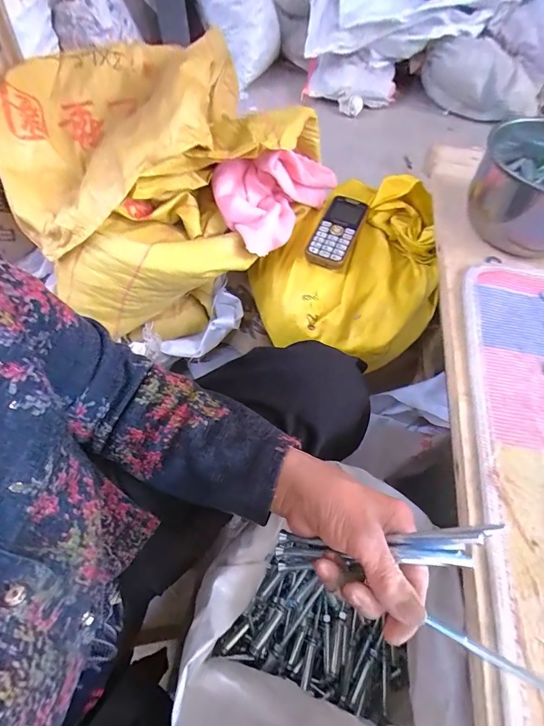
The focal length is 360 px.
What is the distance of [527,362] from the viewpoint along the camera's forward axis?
35.5 cm

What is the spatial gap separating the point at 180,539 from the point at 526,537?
33.4cm

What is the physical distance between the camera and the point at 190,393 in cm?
33.9

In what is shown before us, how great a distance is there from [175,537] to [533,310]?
0.47m

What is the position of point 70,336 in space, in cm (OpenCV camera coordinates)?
(-15.5, -2.0, 28.2)

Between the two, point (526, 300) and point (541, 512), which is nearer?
point (541, 512)

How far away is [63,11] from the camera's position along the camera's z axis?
1365mm

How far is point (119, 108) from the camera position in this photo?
53.5cm

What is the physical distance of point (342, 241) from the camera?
1.646ft

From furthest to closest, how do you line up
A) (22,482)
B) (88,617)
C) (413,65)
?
(413,65) > (88,617) > (22,482)

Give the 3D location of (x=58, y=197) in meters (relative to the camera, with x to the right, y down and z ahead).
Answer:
(-0.276, -0.214, 0.478)

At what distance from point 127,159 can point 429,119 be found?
1401 millimetres

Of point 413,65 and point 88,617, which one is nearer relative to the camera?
point 88,617

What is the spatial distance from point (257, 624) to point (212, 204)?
1.794 ft

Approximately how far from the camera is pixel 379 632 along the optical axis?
416mm

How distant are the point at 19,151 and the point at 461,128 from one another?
192.5 cm

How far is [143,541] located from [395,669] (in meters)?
0.33

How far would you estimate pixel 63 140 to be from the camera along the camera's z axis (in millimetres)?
506

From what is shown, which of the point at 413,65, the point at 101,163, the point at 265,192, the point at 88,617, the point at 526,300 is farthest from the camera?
the point at 413,65

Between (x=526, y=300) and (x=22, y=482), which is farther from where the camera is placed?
(x=526, y=300)

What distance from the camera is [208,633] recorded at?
337 millimetres

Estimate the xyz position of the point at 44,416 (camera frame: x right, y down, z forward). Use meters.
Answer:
(-0.143, 0.034, 0.229)

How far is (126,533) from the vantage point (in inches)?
13.69
